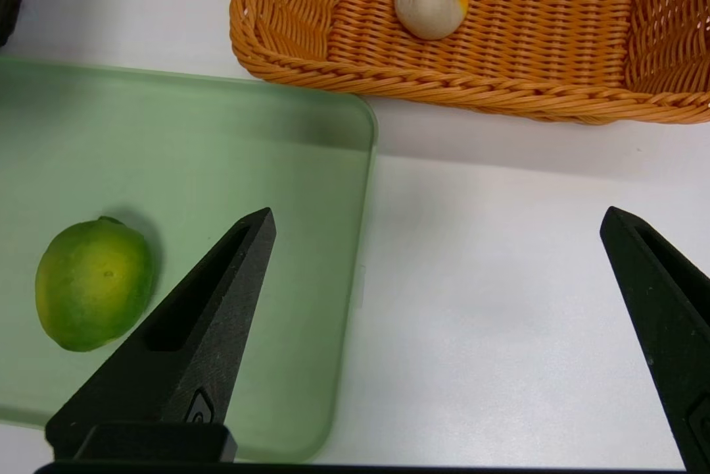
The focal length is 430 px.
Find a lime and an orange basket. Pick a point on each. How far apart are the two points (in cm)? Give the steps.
Lime: pixel (94, 283), depth ~ 25.6 cm
Orange basket: pixel (501, 85), depth ~ 23.6 cm
Offset across the image ~ 26.6 cm
Depth offset = 25.6 - 23.6 = 2.0 cm
Straight-line distance = sqrt(offset across the image**2 + depth offset**2) = sqrt(26.6**2 + 2.0**2) = 26.7 cm
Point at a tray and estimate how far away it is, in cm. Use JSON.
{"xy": [344, 197], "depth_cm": 31.9}
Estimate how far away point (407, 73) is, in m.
0.24
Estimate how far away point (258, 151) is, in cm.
32.8
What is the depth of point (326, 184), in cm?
32.1
